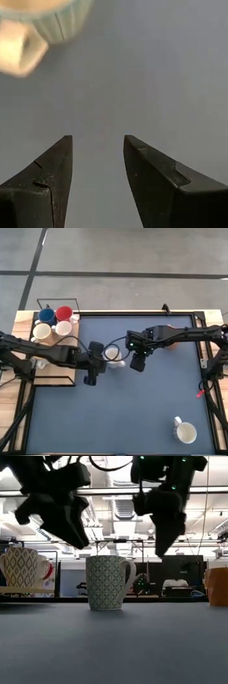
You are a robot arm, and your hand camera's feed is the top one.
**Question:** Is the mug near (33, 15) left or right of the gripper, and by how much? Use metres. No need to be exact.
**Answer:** left by 0.04 m

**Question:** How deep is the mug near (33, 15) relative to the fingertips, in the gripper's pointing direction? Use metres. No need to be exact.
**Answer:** 0.03 m

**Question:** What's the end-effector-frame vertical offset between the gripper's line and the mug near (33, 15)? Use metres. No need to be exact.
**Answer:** up by 0.07 m

